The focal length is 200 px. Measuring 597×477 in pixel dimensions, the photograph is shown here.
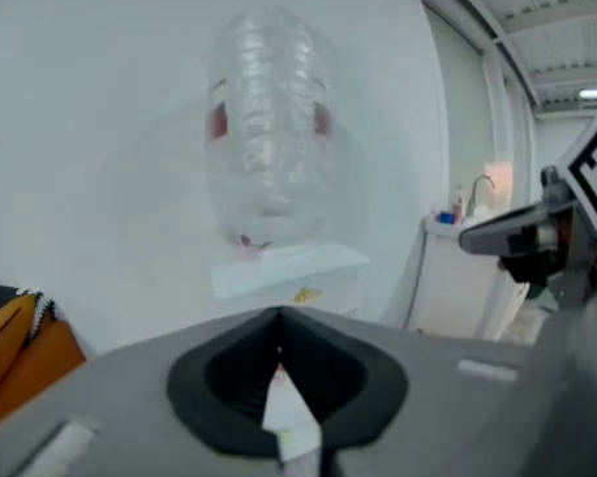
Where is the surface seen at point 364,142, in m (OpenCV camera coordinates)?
(0.255, -0.350, 0.676)

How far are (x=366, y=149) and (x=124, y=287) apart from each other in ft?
3.15

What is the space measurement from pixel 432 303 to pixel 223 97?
3.852 ft

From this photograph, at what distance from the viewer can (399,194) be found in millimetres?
804

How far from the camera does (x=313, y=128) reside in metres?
0.30

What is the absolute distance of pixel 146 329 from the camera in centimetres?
52.3

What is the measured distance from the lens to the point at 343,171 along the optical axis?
0.67m

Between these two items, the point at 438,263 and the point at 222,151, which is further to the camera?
the point at 438,263

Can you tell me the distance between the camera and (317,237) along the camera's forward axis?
40.1 centimetres

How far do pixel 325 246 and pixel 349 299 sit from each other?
110mm

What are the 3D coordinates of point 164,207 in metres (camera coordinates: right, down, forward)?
(-0.369, -0.078, 0.465)

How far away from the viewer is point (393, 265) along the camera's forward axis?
2.908 feet

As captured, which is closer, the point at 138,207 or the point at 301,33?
the point at 301,33

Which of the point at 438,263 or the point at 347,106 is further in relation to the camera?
the point at 438,263

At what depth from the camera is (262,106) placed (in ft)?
0.83

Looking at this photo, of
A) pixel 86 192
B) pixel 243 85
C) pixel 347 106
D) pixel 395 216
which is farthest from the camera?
pixel 395 216

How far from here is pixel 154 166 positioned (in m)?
0.42

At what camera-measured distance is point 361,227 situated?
0.76 metres

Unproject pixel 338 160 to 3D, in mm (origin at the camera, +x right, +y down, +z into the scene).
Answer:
(143, -266, 650)

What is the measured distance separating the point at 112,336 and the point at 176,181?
600 mm

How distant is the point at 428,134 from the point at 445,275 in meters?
0.67

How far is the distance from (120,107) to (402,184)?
3.467ft

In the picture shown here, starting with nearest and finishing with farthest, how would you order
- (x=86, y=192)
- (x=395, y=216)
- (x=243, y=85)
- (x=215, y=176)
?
1. (x=243, y=85)
2. (x=215, y=176)
3. (x=86, y=192)
4. (x=395, y=216)
